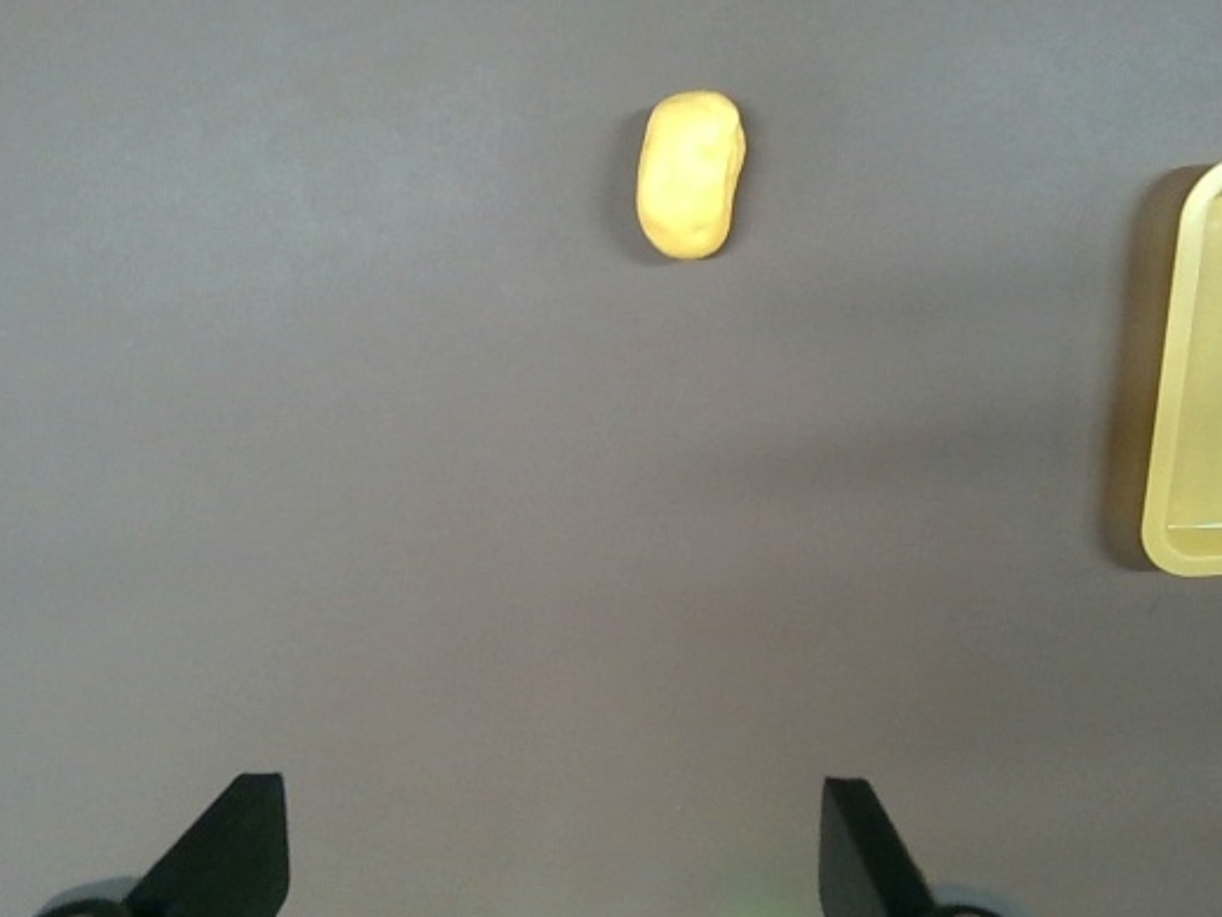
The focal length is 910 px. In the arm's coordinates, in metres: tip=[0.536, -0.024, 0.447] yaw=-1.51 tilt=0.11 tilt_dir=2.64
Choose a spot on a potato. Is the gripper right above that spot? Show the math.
Potato: pixel (695, 137)
Spot straight below the gripper: (637, 463)
Gap right in the picture ≈ 0.038 m
Gap up in the picture ≈ 0.192 m
Picture right, in the arm's axes = (cos(yaw), sin(yaw)) = (cos(-1.51), sin(-1.51)) = (0.061, -0.998)
Picture up, in the arm's axes = (-sin(yaw), cos(yaw)) = (0.998, 0.061)
Move = gap right × picture right + gap up × picture up = 0.038 × (0.061, -0.998) + 0.192 × (0.998, 0.061) = (0.194, -0.026) m
New position = tip + move = (0.536, -0.024) + (0.194, -0.026) = (0.730, -0.050) m
Distance to move = √(0.194² + (-0.026)²) = 0.196 m
Lined up (within 0.02 m)? 0.196 ≥ 0.02, so no
